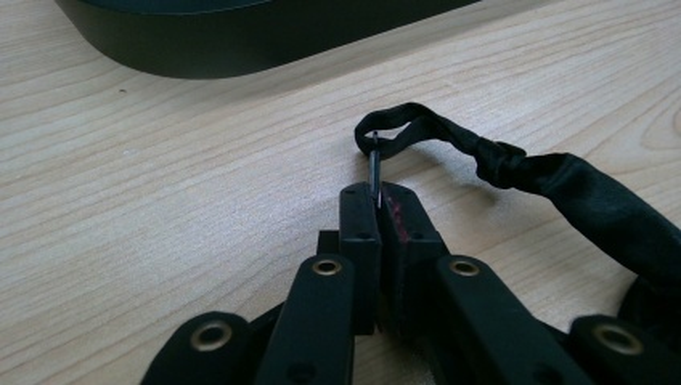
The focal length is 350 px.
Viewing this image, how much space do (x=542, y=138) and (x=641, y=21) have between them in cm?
8.5

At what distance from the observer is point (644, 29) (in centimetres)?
15.1

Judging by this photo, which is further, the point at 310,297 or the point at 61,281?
the point at 61,281

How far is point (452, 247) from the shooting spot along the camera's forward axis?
0.366 ft

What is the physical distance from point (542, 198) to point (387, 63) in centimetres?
7.9

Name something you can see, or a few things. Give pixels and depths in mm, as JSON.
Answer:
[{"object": "strap", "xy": [418, 130], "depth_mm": 105}]

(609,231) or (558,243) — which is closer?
(609,231)

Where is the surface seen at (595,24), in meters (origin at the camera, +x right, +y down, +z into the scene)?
(0.112, -0.074, 0.153)

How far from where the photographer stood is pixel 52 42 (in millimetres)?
151

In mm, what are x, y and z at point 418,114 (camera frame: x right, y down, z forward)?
(23, -24, 105)

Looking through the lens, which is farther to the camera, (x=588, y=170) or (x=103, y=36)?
(x=103, y=36)

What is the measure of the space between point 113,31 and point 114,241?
0.076 m

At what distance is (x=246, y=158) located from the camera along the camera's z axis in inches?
4.97

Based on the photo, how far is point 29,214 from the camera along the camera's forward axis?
0.386 ft

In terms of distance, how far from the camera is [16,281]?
4.26 inches

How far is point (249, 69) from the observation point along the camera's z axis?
14.0cm

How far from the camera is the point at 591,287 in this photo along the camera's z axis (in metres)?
0.106

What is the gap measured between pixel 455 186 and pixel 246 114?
8.2 cm
